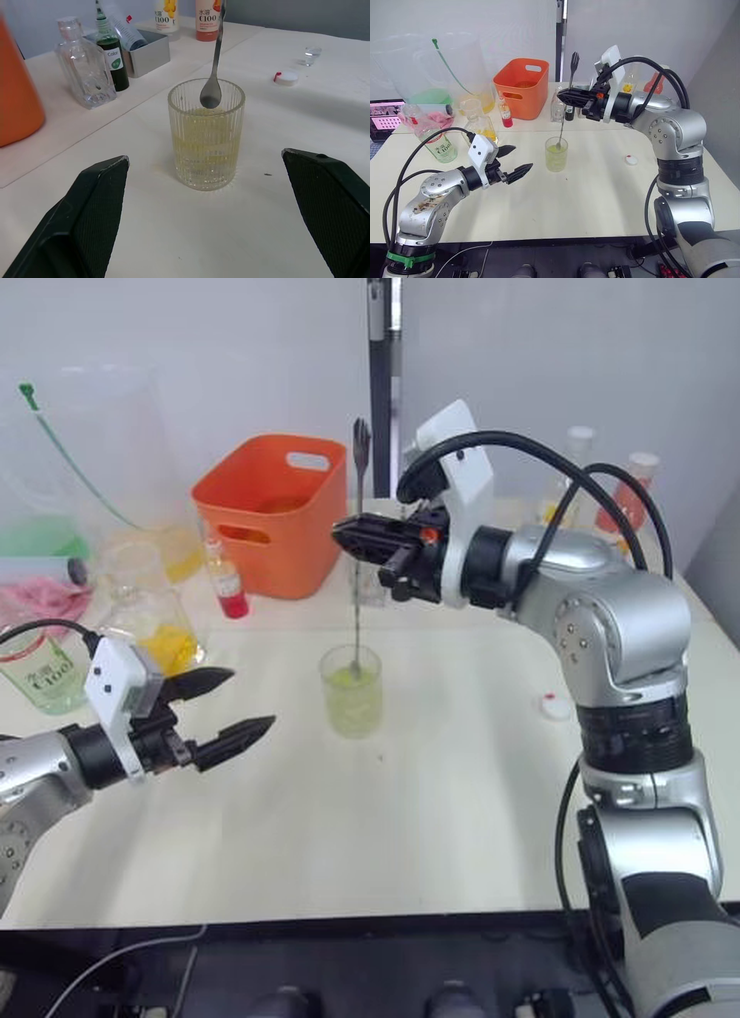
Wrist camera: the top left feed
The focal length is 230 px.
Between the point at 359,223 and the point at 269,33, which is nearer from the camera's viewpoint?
the point at 359,223

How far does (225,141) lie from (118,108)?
0.226 meters

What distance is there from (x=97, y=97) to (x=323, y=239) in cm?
36.7

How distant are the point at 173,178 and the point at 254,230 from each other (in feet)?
0.329

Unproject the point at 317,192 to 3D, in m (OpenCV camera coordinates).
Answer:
(0.046, 0.019, 0.077)

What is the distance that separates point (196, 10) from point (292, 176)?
57.5 cm

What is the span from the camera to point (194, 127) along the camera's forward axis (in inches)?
7.65

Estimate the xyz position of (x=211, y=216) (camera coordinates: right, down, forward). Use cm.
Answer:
(2.6, 7.5, 21.5)

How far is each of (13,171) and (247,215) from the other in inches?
11.20

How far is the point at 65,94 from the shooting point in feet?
1.375

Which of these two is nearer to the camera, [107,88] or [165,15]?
[107,88]

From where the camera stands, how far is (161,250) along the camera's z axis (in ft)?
0.629

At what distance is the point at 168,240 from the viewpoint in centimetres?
19.9

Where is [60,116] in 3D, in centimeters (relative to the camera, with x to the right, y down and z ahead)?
(-20.3, -3.5, 36.8)

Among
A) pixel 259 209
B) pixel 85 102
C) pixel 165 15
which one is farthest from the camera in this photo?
pixel 165 15

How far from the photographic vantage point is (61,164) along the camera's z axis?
0.930 ft

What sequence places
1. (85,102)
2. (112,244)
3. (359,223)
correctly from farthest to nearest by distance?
(85,102) > (112,244) > (359,223)

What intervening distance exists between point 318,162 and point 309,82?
1.245ft

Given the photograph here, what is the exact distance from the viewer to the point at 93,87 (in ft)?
1.183

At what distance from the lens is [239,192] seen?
234mm

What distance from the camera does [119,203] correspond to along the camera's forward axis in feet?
0.290

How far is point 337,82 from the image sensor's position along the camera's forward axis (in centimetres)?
38.8
